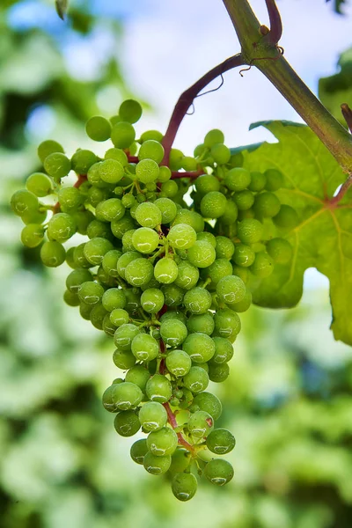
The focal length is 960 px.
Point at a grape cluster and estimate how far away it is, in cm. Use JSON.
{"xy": [158, 275], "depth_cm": 32.2}
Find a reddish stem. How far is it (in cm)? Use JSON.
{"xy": [190, 99], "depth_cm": 37.0}
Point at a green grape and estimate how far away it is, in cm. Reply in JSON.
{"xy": [162, 442], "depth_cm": 30.1}
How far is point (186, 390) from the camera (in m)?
0.323
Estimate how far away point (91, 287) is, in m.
0.351
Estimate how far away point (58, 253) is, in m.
0.382
